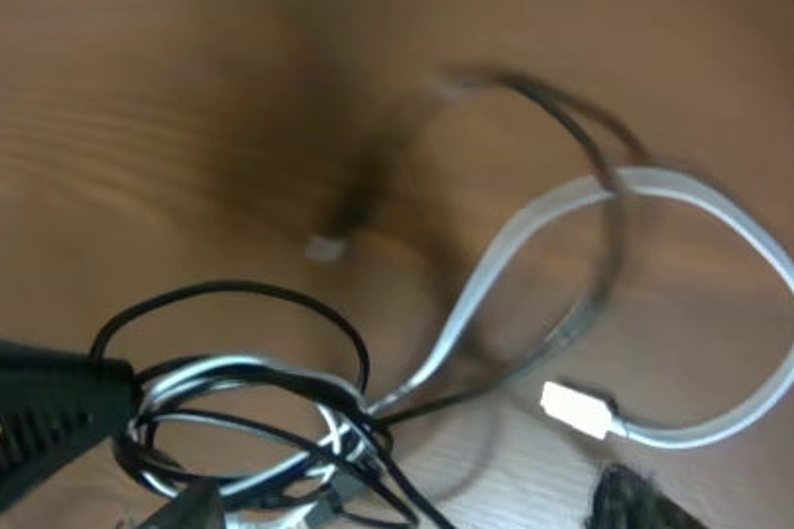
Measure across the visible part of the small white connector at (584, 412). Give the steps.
Real size: about 3.5 cm
Edges: (541, 395), (623, 428)
Size in the image = sqrt((623 - 541)^2 + (428 - 395)^2) = 88 px
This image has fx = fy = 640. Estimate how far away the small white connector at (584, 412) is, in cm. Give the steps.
Distance = focal length * real size / size in the image = 640 * 3.5 / 88 = 25.5 cm
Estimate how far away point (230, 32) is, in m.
0.36
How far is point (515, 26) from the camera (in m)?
0.28
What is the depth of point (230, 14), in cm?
36.5
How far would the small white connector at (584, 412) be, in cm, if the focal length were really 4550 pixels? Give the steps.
Distance = focal length * real size / size in the image = 4550 * 3.5 / 88 = 181.0 cm
